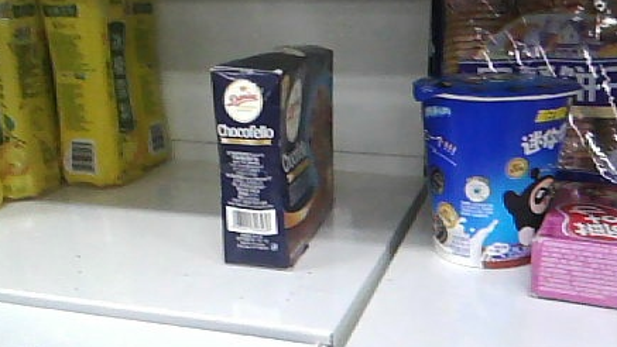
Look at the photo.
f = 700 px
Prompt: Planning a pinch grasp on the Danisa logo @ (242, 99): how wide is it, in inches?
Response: It measures about 0.9 inches.

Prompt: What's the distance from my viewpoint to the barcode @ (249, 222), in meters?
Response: Its depth is about 0.416 meters.

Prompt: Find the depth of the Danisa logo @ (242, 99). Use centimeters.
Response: Approximately 39.2 centimeters.

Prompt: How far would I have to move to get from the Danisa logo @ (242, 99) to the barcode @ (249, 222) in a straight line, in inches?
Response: Approximately 2.9 inches.

